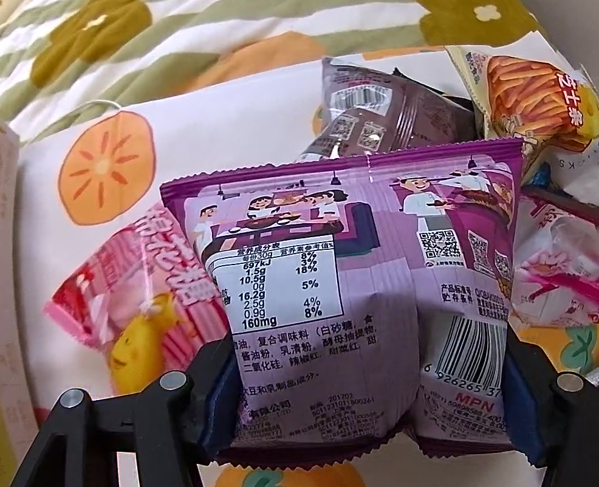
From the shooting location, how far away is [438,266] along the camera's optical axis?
0.082 metres

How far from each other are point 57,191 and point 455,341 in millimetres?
276

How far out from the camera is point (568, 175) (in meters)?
0.167

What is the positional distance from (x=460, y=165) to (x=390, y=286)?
0.154 feet

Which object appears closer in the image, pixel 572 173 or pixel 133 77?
pixel 572 173

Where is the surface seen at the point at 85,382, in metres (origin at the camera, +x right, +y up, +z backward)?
(-0.135, -0.085, -0.192)

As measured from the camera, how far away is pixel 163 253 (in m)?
0.172

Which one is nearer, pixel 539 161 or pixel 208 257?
pixel 208 257

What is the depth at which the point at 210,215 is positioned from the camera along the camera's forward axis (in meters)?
0.103

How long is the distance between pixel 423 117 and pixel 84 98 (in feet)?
1.789

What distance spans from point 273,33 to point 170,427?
58.9cm

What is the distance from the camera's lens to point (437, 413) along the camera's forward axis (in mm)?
82

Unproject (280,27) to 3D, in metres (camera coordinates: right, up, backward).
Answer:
(-0.044, 0.343, -0.532)

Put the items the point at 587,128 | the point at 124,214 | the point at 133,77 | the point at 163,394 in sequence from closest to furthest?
the point at 163,394, the point at 587,128, the point at 124,214, the point at 133,77

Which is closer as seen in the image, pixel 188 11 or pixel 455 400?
pixel 455 400

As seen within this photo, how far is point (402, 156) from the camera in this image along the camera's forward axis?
10.6cm

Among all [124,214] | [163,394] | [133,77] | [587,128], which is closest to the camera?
[163,394]

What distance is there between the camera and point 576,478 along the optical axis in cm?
4.1

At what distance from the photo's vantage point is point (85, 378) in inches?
7.58

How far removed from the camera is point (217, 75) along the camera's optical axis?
500 mm

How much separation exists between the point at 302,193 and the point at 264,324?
0.038m

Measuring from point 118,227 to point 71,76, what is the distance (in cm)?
48.7

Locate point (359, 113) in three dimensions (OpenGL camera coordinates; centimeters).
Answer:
(2.9, 6.6, -18.2)
